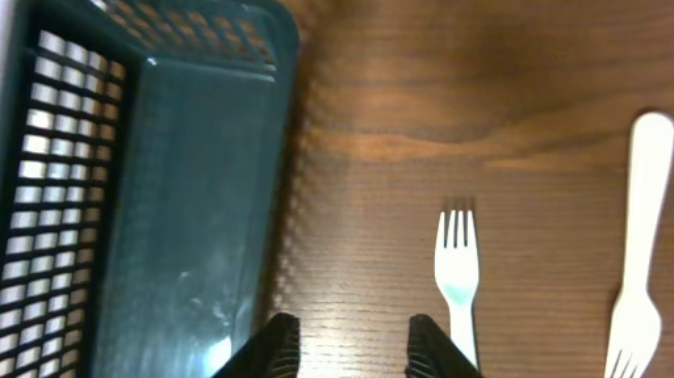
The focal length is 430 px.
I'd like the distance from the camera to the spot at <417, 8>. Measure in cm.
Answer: Approximately 25.7 cm.
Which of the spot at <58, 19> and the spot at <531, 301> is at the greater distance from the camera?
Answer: The spot at <531, 301>.
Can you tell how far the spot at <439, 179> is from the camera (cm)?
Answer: Approximately 25.6 cm.
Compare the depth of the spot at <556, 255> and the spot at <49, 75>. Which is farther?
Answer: The spot at <556, 255>.
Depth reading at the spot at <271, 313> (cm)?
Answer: Approximately 26.7 cm.
